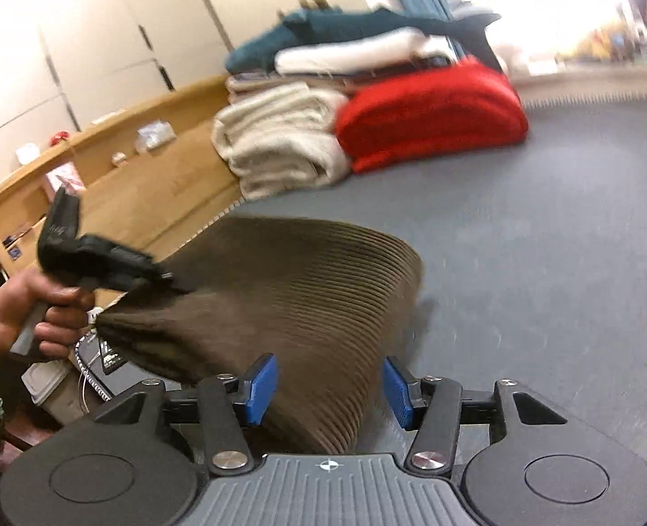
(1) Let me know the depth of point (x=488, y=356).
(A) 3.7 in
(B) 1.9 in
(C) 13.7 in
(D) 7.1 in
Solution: (C)
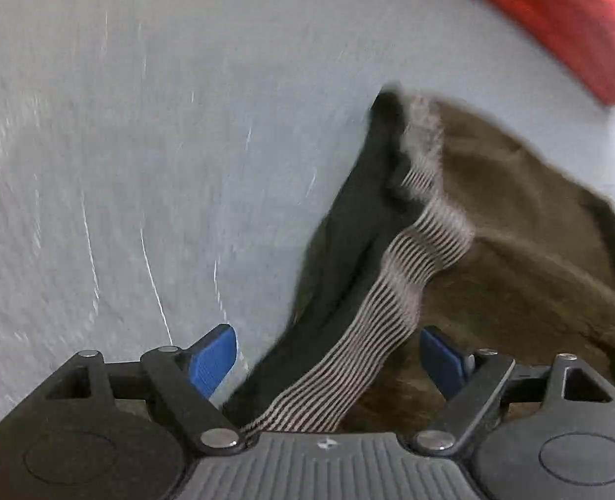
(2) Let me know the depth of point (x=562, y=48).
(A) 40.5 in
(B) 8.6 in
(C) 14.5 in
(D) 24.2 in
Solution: (D)
